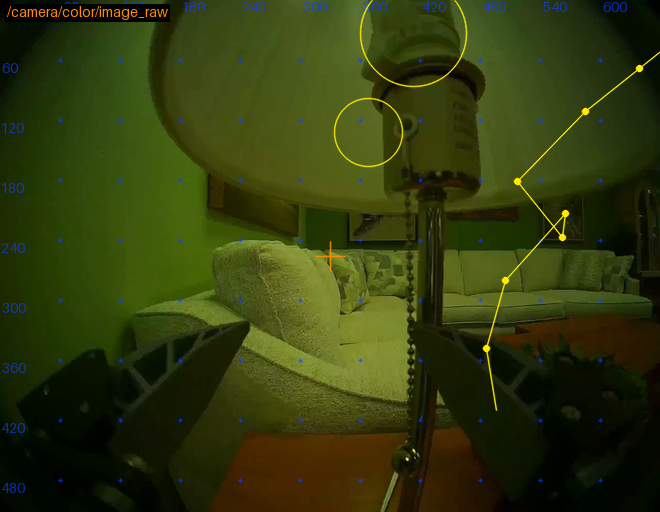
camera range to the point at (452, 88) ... 9.8 cm.
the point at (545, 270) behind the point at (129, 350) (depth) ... 195.9 cm.
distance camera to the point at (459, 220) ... 276.0 cm.
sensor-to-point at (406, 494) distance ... 11.2 cm.
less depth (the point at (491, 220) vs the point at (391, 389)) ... The point at (391, 389).
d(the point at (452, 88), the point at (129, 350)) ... 62.8 cm.
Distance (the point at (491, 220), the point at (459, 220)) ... 40.0 cm.
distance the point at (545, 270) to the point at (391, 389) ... 294.6 cm.
